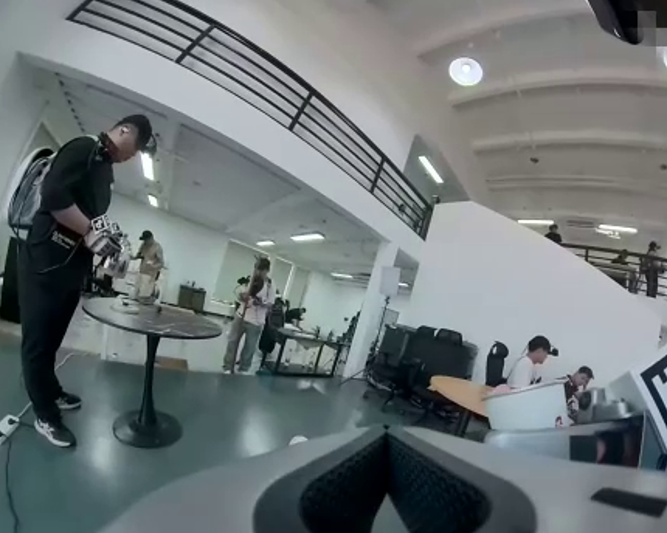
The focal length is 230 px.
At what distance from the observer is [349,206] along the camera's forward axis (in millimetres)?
3166

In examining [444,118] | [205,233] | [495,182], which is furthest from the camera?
[205,233]

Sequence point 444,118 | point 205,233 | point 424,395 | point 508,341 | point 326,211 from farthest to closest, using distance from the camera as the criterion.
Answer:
point 205,233
point 444,118
point 326,211
point 508,341
point 424,395

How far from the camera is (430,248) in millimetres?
4095

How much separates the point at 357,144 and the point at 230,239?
16.611ft

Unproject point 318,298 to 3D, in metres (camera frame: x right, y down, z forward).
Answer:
(-0.483, 0.999, 7.499)

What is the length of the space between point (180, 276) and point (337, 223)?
4.891 metres

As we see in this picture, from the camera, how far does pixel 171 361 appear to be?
2143 millimetres

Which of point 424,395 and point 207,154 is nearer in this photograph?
point 424,395

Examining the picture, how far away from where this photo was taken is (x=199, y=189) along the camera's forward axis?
440.2cm

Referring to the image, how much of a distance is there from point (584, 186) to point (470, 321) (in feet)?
17.212

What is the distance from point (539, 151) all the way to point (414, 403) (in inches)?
240.36

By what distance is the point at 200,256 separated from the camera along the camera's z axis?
6.603m

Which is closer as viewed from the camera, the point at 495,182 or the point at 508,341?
the point at 508,341

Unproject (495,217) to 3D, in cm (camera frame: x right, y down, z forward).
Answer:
(258.9, -91.9, 331.7)

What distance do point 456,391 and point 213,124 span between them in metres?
3.012

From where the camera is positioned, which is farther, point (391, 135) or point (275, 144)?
point (391, 135)

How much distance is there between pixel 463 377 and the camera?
2.188m

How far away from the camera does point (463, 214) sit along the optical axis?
3825 millimetres

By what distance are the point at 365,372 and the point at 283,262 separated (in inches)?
192.97

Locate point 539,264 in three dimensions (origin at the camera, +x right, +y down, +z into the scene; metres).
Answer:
(2.830, -0.169, 2.544)

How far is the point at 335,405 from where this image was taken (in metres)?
2.183

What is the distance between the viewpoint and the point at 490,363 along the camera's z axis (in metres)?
1.766
